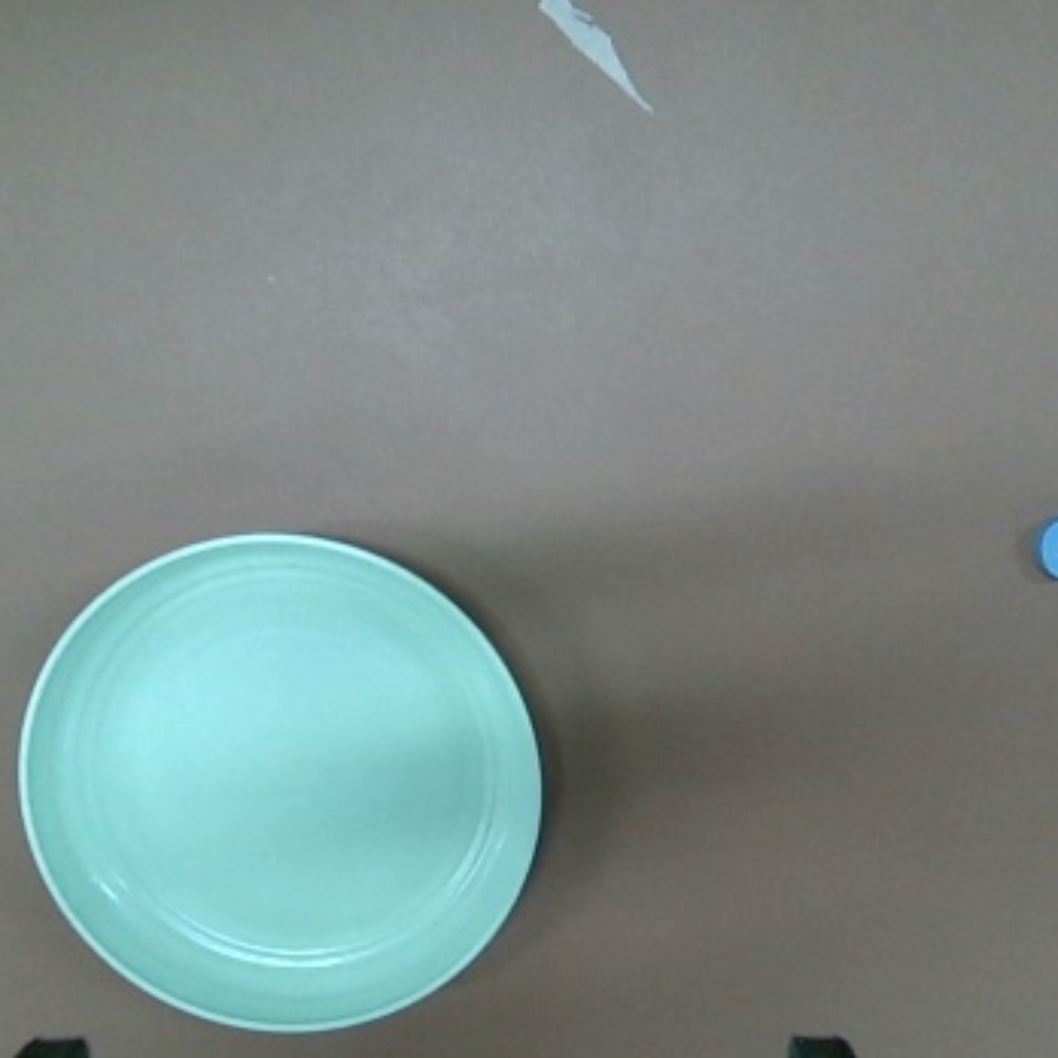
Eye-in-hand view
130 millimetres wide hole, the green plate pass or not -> No
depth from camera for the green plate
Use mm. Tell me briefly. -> Around 467 millimetres.
